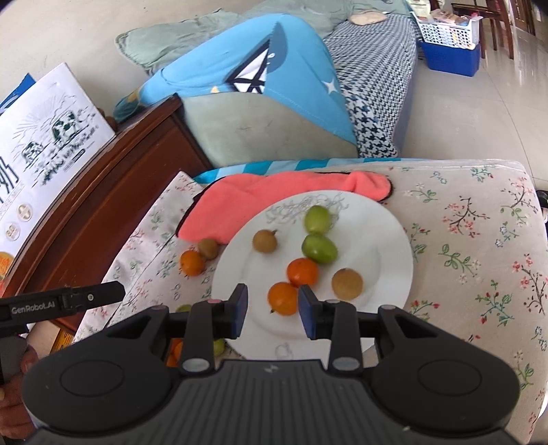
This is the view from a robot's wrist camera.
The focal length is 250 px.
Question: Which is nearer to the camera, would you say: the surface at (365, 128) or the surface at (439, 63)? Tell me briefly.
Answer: I'd say the surface at (365, 128).

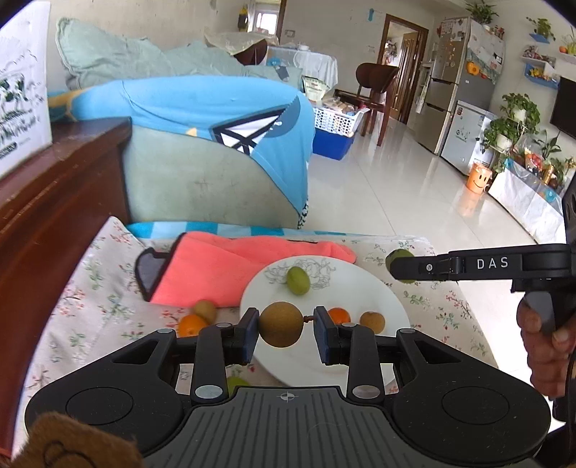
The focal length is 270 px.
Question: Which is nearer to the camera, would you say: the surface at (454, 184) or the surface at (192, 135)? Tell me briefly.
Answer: I'd say the surface at (192, 135).

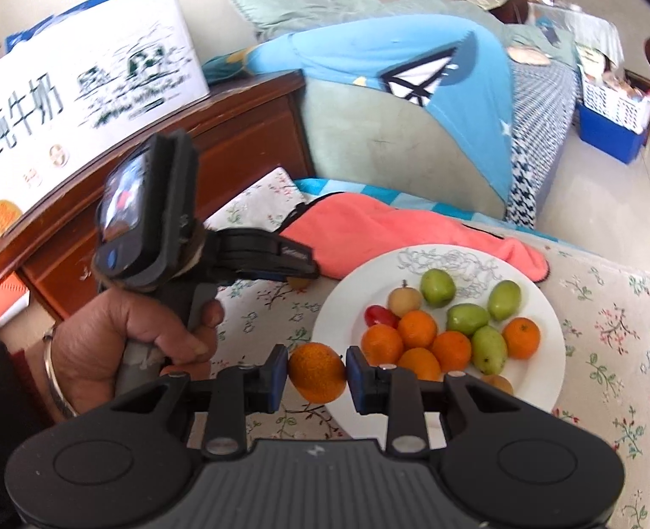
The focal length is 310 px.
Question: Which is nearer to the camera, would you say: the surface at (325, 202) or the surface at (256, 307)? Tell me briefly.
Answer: I'd say the surface at (256, 307).

